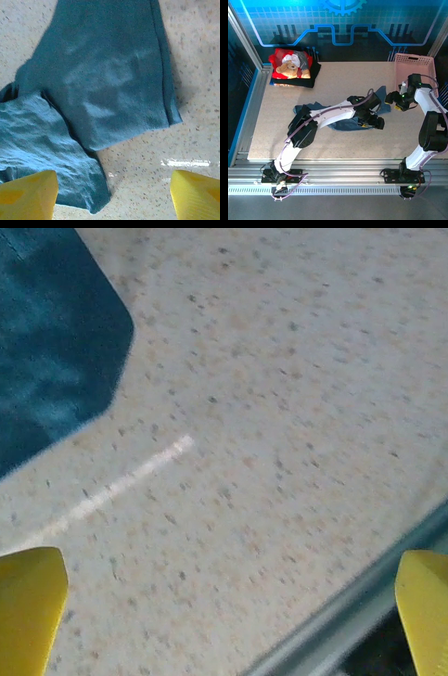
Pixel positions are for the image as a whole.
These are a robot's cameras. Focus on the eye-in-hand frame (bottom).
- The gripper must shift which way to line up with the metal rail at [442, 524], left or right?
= right
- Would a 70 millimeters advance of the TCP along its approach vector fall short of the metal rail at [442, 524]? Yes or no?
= yes
